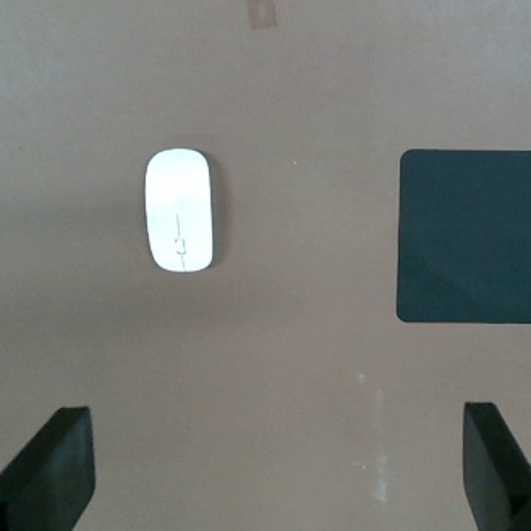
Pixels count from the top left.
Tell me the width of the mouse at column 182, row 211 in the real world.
About 6.0 centimeters.
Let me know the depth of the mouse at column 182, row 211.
About 56.1 centimeters.
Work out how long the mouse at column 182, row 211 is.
About 11.1 centimeters.
